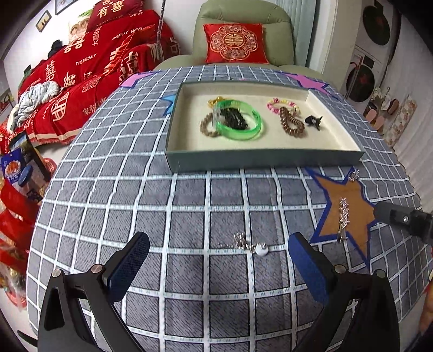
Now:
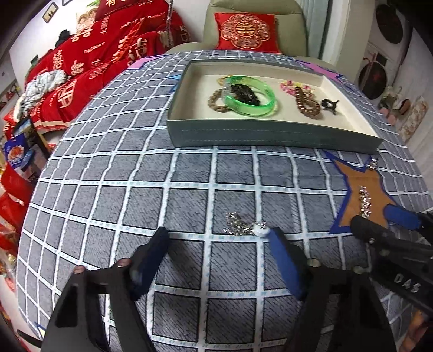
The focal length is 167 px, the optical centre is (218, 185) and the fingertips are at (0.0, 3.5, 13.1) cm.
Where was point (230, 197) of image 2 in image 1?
[223, 217]
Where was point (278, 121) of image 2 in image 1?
[263, 148]
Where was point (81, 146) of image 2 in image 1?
[84, 169]
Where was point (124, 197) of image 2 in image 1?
[131, 220]
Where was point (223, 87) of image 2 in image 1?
[214, 112]
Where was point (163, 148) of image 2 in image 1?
[162, 174]
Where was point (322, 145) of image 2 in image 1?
[304, 163]
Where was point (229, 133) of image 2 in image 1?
[220, 160]
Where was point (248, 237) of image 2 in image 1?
[239, 250]
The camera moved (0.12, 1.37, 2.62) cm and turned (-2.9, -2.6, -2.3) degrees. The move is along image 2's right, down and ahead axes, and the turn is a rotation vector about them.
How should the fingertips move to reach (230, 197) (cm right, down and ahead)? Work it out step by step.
Match in image 1: (223, 217)
Lens distortion: small
With the camera's turn undone = (223, 217) rotated by (2.9, 2.6, 2.3) degrees = (229, 209)
Disparity in y = 209 - 197 = 12 px
Pixels from centre = 209 - 185 = 24 px
Depth = (focal length * move down - pixels from centre * move ahead) / disparity = (167 * 1.37 - 24 * 2.62) / 12 = (228.79 - 62.88) / 12 = 165.91 / 12 = 13.8 cm
Right of the camera = (x - centre x) * depth / focal length = (230 - 218) * 13.8 / 167 = 1.0 cm
Down from the camera = (y - centre y) * depth / focal length = (197 - 185) * 13.8 / 167 = 1.0 cm
Offset = (right, down, depth) - fingertips = (1.0, 1.0, 13.8) - (0.0, 3.5, 13.1) = (1.0, -2.5, 0.7) cm
Between the fingers? no
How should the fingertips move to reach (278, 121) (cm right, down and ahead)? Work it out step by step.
Match in image 1: (263, 148)
Lens distortion: too large to triangulate
Depth by eye ≈ 14.0 cm
Right of the camera ≈ 5.5 cm
Down from the camera ≈ -5.9 cm
Offset = (right, down, depth) - fingertips = (5.5, -5.9, 14.0) - (0.0, 3.5, 13.1) = (5.5, -9.4, 0.9) cm
Between the fingers? no
